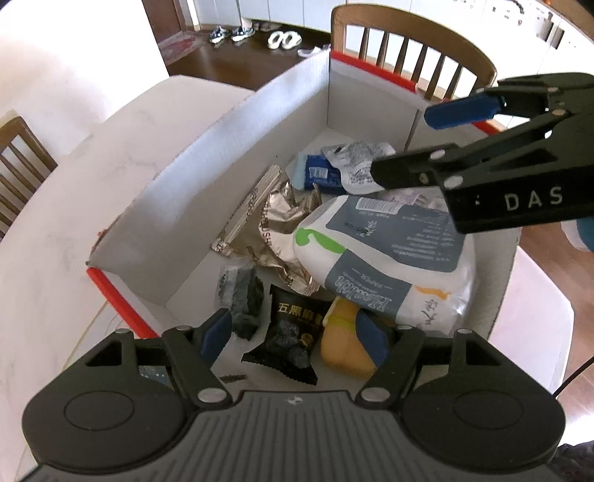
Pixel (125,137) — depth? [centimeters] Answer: 32.9 cm.
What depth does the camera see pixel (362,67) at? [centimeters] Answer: 22.1 cm.
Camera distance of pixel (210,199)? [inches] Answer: 8.6 in.
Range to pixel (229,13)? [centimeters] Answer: 168.4 cm.
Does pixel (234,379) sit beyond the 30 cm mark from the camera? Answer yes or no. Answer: No.
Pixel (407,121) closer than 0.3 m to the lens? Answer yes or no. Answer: Yes.
